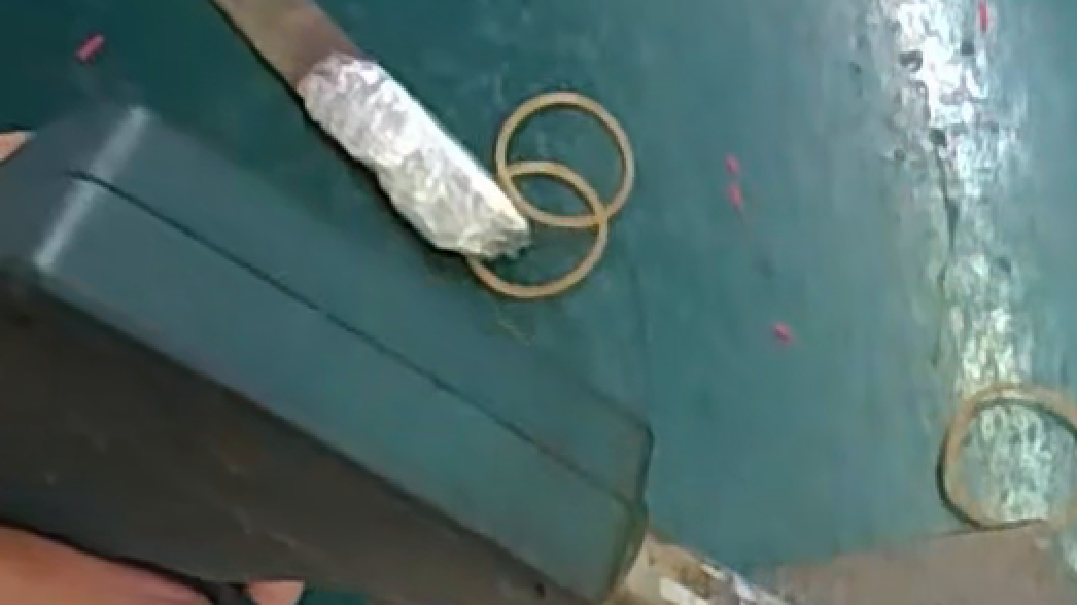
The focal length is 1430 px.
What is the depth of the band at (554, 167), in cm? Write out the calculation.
Opposite edges: (492, 159), (637, 159)
True size ≈ 3.3 cm
Size in the image = 637 - 492 = 145 px
Depth = focal length * true size / size in the image = 1430 * 3.3 / 145 = 32.5 cm
